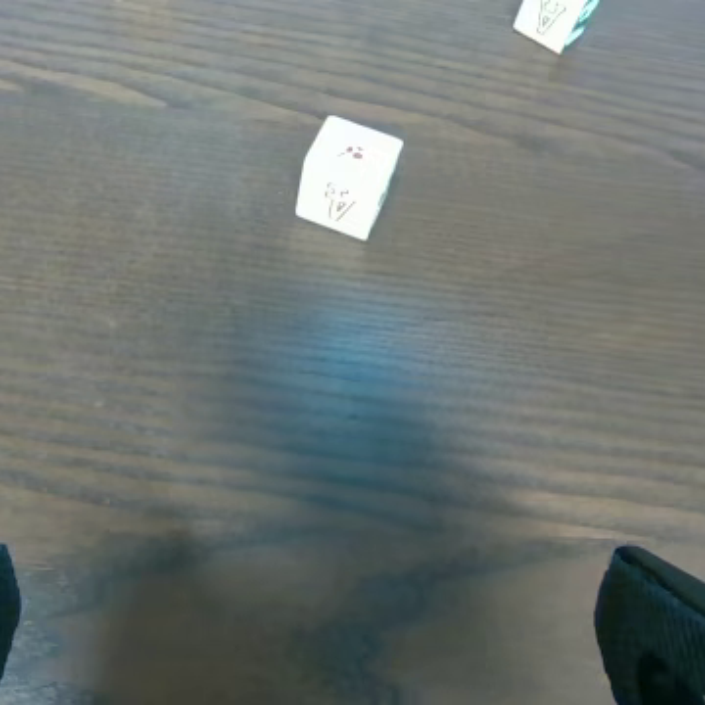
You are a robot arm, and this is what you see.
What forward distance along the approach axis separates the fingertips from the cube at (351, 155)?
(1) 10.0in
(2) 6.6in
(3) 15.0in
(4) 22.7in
2

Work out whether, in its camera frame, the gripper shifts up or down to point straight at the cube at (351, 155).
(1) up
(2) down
1

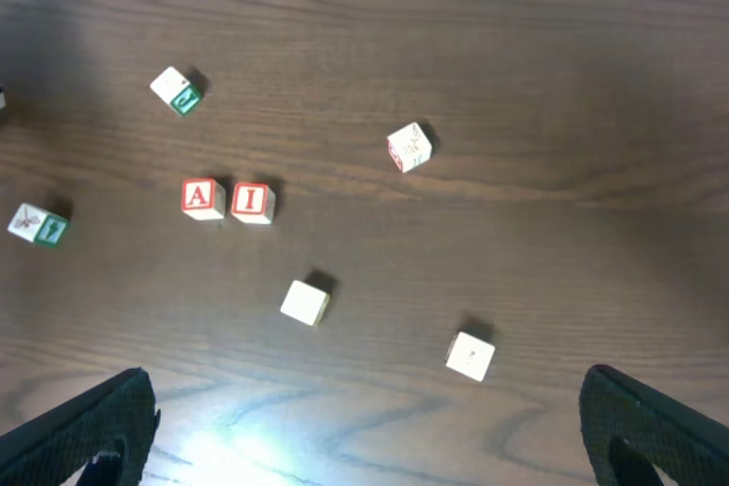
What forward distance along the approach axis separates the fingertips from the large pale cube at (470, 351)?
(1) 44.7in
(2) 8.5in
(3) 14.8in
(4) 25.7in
2

